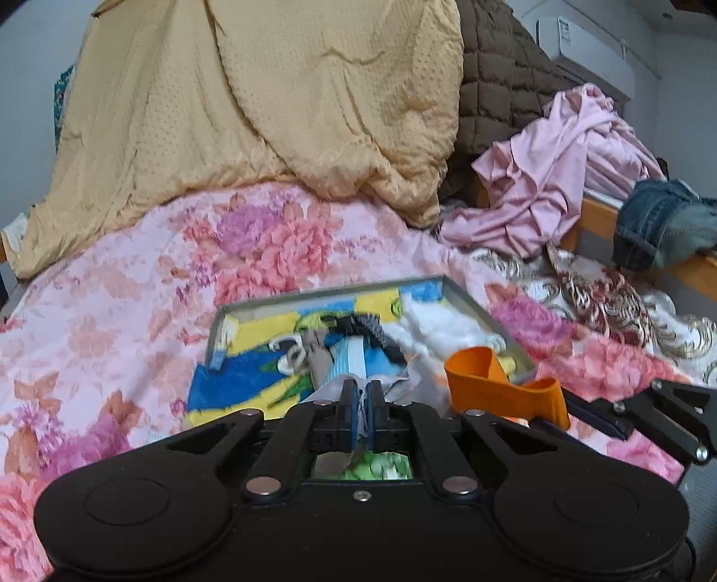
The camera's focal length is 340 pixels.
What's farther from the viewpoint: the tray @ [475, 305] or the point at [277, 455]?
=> the tray @ [475, 305]
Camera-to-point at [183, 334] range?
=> 41.9cm
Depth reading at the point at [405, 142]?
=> 67.7cm
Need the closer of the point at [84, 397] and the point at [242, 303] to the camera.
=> the point at [84, 397]
